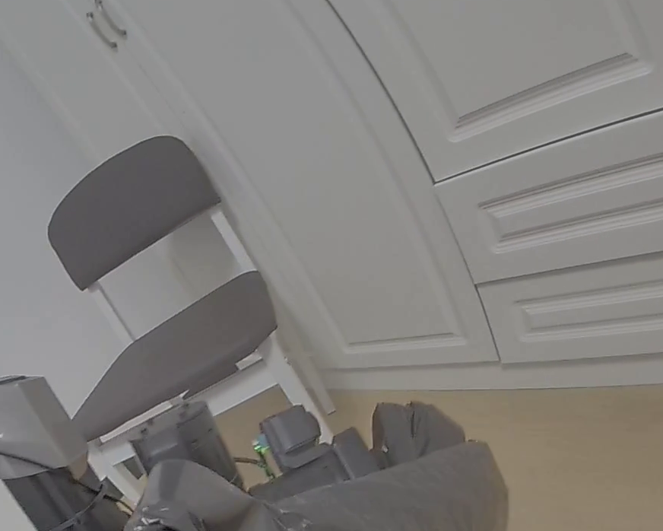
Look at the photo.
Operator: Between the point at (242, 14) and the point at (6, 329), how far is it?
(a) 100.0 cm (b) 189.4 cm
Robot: (a) 100.0 cm
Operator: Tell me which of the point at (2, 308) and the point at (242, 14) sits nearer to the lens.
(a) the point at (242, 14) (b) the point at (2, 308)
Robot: (a) the point at (242, 14)
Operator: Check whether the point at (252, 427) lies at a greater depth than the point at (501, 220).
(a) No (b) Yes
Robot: (b) Yes
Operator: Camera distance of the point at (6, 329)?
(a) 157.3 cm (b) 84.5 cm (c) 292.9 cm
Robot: (b) 84.5 cm
